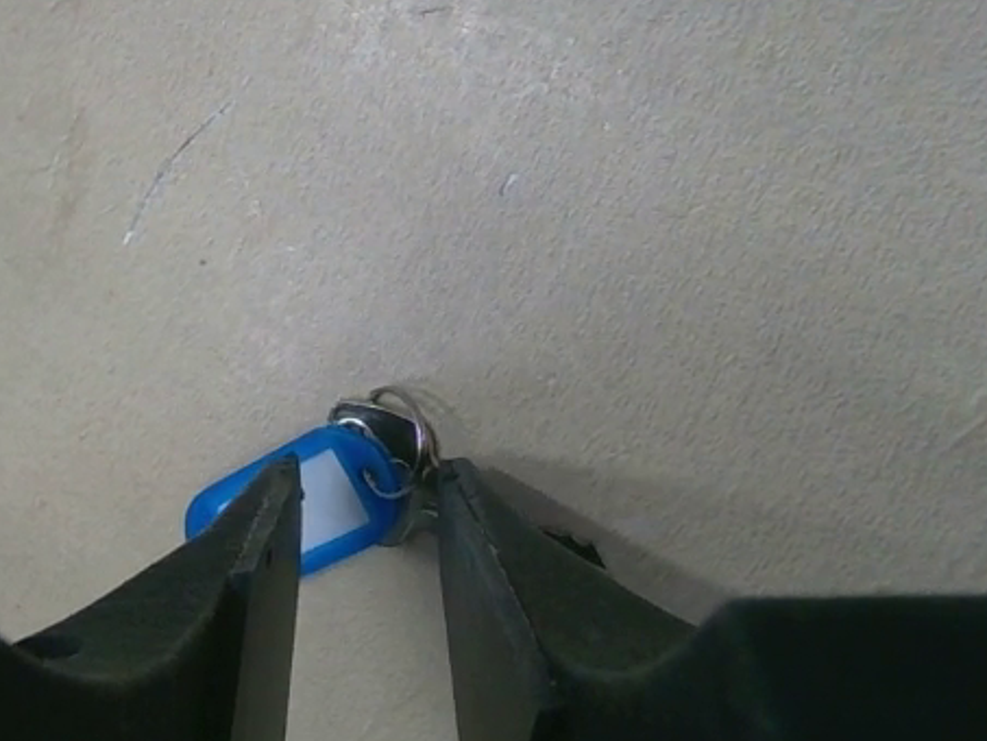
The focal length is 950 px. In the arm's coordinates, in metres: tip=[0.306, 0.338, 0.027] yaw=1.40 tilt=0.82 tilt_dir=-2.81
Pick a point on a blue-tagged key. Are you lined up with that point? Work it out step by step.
Blue-tagged key: at (349, 476)
Where the gripper would land if lowered vertically: (397, 446)
Offset right in the image ≈ -0.008 m
Offset up in the image ≈ -0.005 m
Image right, in the arm's axes = (cos(yaw), sin(yaw)) = (cos(1.40), sin(1.40)) = (0.170, 0.985)
Image up, in the arm's axes = (-sin(yaw), cos(yaw)) = (-0.985, 0.170)
Move = offset right × image right + offset up × image up = -0.008 × (0.170, 0.985) + (-0.005) × (-0.985, 0.170) = (0.004, -0.009) m
New position = tip + move = (0.306, 0.338) + (0.004, -0.009) = (0.310, 0.329) m
Distance to move = √(0.004² + (-0.009)²) = 0.010 m
Lined up (within 0.02 m)? 0.010 < 0.02, so yes
